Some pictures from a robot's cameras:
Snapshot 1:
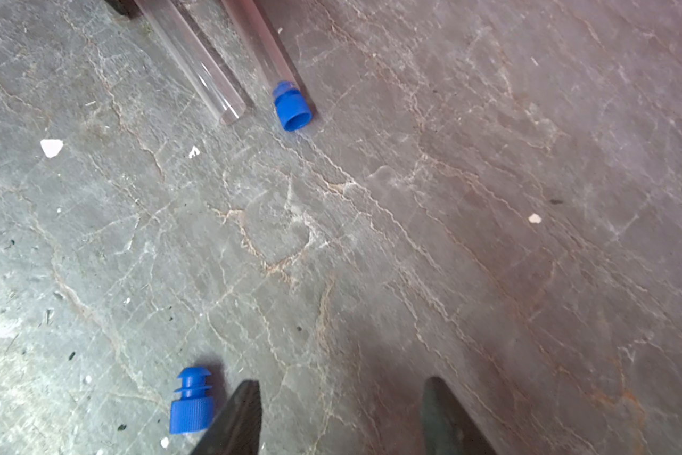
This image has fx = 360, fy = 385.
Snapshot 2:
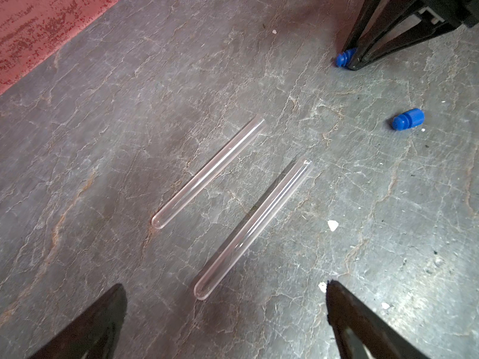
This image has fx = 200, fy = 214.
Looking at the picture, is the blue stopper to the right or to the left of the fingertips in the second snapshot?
right
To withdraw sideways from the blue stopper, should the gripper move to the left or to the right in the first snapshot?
right
